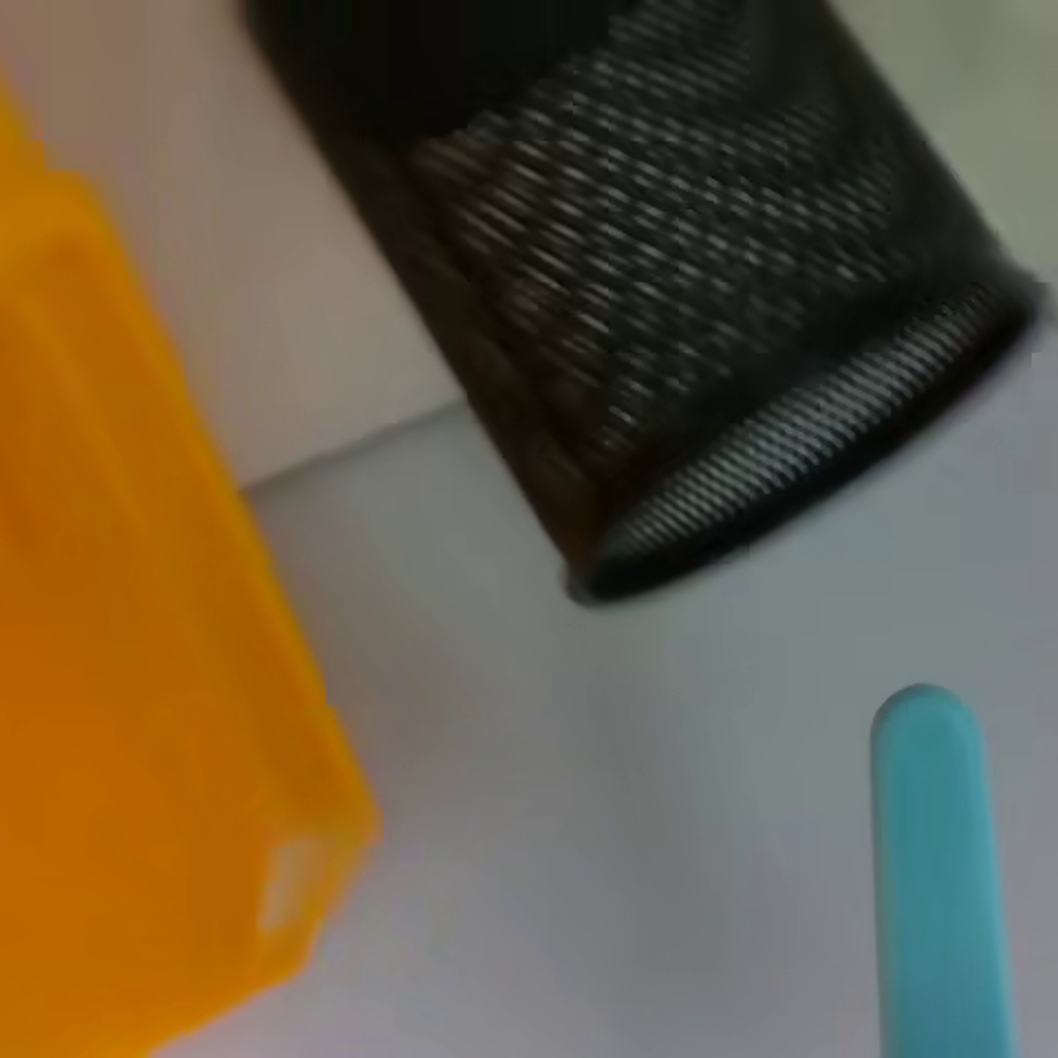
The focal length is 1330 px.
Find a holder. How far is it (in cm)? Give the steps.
Pixel: (721, 265)
Endpoints: (422, 316), (867, 60)
Span in pixels = sqrt((867 - 422)^2 + (316 - 60)^2) = 513 px
Physical span ≈ 7.0 cm
Distance = focal length * physical span / span in pixels = 1330 * 7.0 / 513 = 18.1 cm
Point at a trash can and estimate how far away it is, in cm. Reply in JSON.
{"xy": [60, 549], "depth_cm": 33.0}
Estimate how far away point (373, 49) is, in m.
0.184
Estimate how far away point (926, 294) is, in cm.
16.9
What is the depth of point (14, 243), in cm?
13.4
